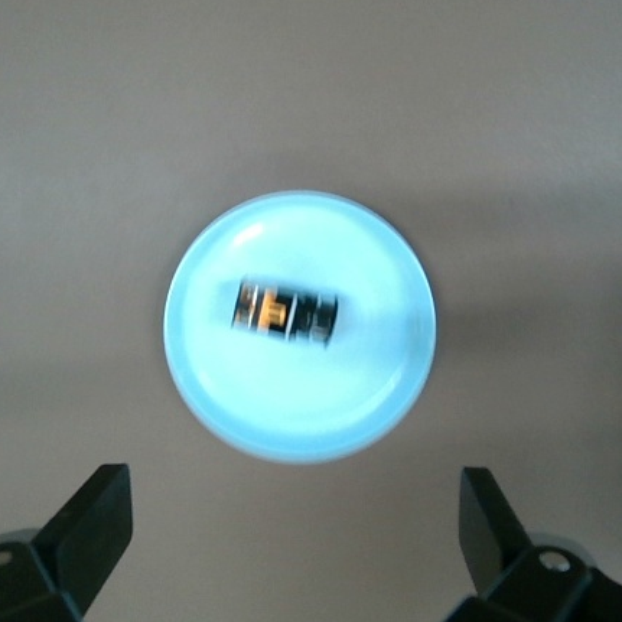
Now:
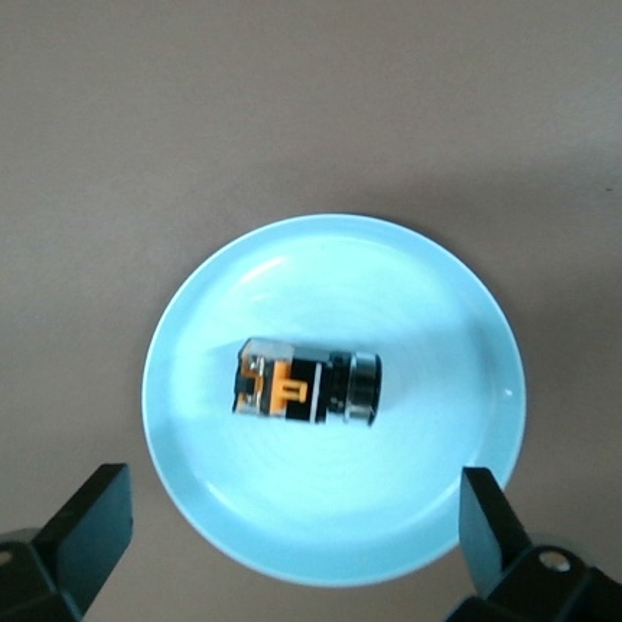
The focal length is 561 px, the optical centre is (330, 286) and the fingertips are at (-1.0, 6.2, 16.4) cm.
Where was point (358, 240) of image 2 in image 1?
[332, 214]
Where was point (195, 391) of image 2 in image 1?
[204, 311]
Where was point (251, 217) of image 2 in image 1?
[257, 189]
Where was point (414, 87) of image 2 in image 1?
[386, 111]
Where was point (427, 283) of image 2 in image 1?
[377, 252]
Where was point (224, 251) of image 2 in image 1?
[235, 212]
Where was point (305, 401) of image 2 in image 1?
[282, 325]
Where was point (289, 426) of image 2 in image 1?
[269, 340]
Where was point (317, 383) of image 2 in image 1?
[292, 312]
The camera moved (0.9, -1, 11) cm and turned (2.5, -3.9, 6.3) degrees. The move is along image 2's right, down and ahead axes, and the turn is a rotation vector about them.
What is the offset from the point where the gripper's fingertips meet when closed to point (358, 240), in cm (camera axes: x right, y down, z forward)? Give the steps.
In image 1: (332, 214)
Lens distortion: small
Corrected for the turn = (332, 214) rotated by (-2.5, 3.9, -6.3) degrees = (364, 237)
Disparity in x = 364 - 358 = 6 px, too small to triangulate
Depth ≈ 26.6 cm
Right of the camera = (x - centre x) * depth / focal length = (358 - 330) * 26.6 / 561 = 1.3 cm
Down from the camera = (y - centre y) * depth / focal length = (240 - 286) * 26.6 / 561 = -2.2 cm
From the fingertips = (right, down, depth) - fingertips = (1.3, -2.2, 26.6) - (-1.0, 6.2, 16.4) = (2.3, -8.4, 10.2) cm
Is that point where the fingertips would close? no
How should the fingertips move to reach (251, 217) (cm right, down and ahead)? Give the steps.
In image 1: (257, 189)
Lens distortion: small
Corrected for the turn = (257, 189) rotated by (-2.5, 3.9, -6.3) degrees = (287, 221)
Disparity in x = 287 - 251 = 36 px
Pixels from centre = 287 - 330 = -43 px
Depth = (focal length * move right - pixels from centre * move ahead) / disparity = (561 * 0.9 - (-43) * 11) / 36 = (504.9 - (-473)) / 36 = 977.9 / 36 = 27.2 cm
Right of the camera = (x - centre x) * depth / focal length = (251 - 330) * 27.2 / 561 = -3.8 cm
Down from the camera = (y - centre y) * depth / focal length = (217 - 286) * 27.2 / 561 = -3.3 cm
From the fingertips = (right, down, depth) - fingertips = (-3.8, -3.3, 27.2) - (-1.0, 6.2, 16.4) = (-2.8, -9.5, 10.8) cm
Is that point where the fingertips would close? no
